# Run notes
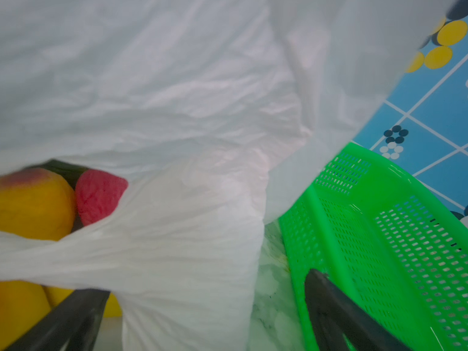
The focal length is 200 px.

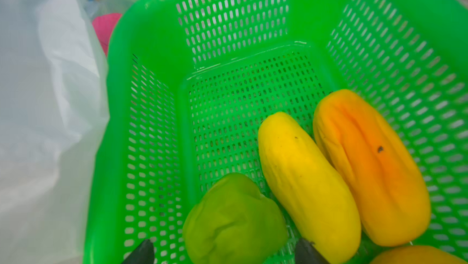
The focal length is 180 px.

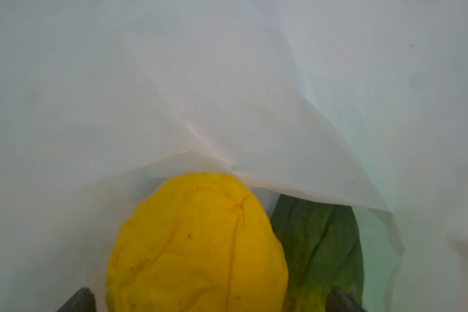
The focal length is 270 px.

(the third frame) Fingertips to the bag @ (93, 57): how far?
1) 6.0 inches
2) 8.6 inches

1) 6.0 inches

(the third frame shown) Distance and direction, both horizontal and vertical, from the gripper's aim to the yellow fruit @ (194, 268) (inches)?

0.2 inches left, 0.3 inches up

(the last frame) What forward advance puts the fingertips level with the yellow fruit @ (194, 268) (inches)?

0.3 inches

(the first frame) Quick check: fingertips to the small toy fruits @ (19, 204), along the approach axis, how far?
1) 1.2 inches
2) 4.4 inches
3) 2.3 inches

3) 2.3 inches

